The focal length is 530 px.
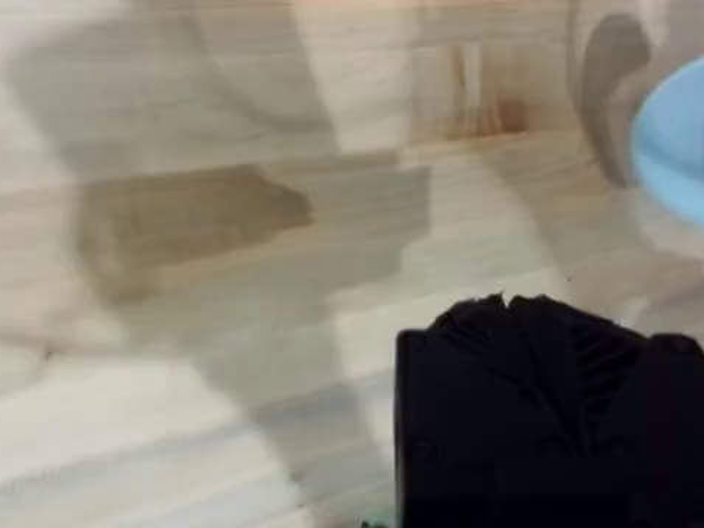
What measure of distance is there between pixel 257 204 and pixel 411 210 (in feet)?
0.271

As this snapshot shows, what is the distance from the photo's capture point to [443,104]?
26.6cm

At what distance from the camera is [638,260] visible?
376 millimetres

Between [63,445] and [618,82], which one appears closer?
[63,445]

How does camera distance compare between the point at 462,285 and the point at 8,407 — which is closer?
the point at 8,407

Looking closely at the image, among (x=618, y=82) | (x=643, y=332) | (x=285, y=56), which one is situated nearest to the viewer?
(x=285, y=56)

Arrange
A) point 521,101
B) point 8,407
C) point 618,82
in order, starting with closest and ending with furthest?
point 8,407
point 521,101
point 618,82

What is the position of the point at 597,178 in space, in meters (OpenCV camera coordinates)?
(0.155, -0.054, 0.328)

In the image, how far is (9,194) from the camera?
0.212 m

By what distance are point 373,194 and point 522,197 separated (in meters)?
0.098

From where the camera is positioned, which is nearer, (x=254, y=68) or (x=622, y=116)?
(x=254, y=68)

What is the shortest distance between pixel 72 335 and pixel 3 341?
25 millimetres

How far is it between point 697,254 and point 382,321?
0.893 ft

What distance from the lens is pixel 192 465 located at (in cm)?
30.1

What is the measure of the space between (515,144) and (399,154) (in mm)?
72

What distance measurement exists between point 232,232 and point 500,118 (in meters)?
0.152

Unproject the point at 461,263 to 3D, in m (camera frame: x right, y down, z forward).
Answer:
(0.065, 0.000, 0.313)

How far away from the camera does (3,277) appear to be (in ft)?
0.736

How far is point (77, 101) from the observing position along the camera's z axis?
20.7cm

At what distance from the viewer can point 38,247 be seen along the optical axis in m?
0.224

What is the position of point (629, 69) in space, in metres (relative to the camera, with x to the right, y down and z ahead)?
(0.162, -0.113, 0.302)

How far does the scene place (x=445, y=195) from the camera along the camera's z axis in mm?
289

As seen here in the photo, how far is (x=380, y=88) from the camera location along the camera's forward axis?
0.819 feet
